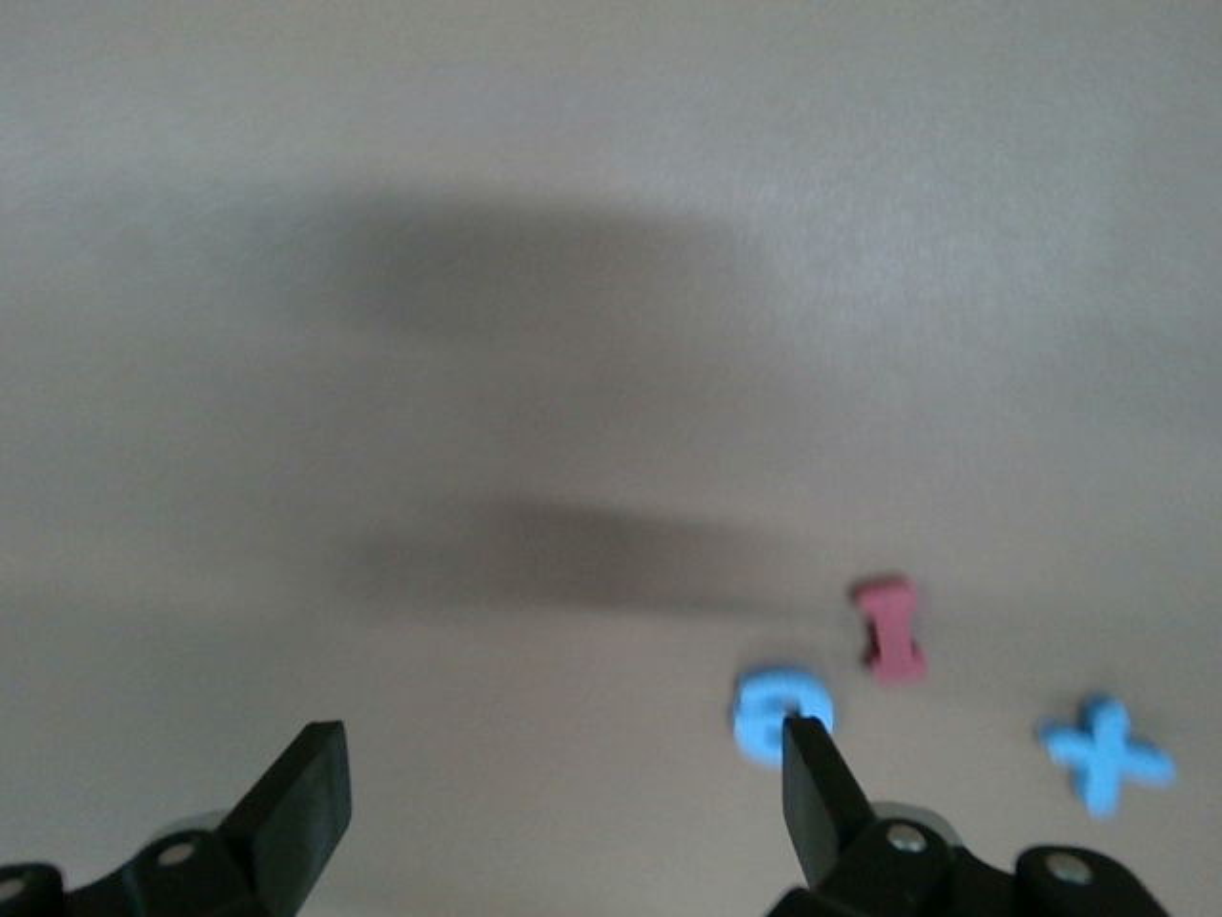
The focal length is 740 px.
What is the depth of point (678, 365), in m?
0.22
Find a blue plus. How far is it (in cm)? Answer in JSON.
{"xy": [1106, 751], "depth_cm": 23.1}
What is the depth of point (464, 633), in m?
0.25
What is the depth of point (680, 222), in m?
0.20
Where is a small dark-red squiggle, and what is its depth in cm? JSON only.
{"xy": [890, 627], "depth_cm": 22.7}
